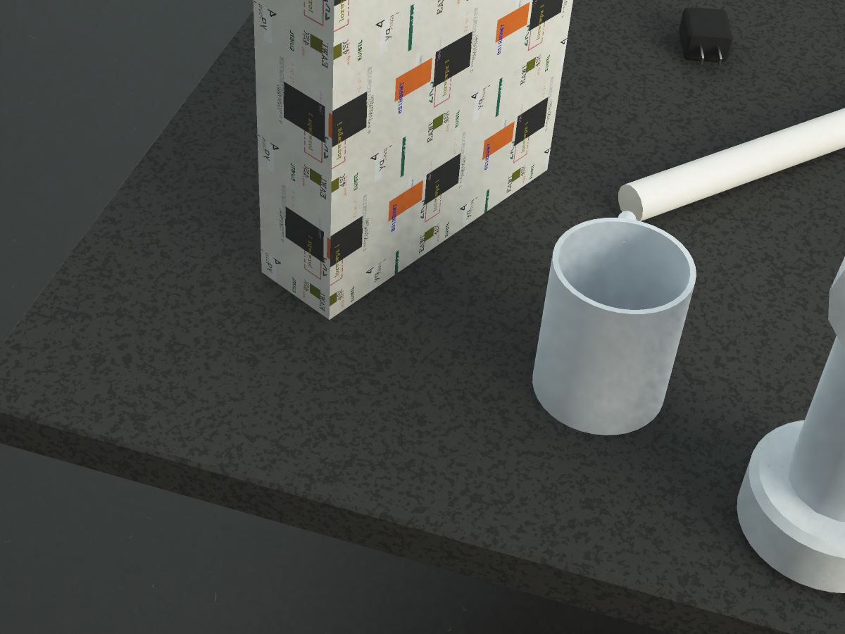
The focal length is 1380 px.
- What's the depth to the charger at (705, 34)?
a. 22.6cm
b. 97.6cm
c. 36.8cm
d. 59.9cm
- b
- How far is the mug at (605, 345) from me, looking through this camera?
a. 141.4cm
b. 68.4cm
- b
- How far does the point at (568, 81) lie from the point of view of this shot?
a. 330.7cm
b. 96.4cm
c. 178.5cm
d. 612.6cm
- b
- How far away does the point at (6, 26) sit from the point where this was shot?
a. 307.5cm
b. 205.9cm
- b
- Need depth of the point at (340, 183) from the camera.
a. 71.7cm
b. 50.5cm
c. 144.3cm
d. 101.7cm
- a
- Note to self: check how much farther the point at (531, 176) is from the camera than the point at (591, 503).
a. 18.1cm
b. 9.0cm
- a
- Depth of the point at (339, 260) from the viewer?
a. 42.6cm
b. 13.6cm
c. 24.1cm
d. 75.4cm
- d
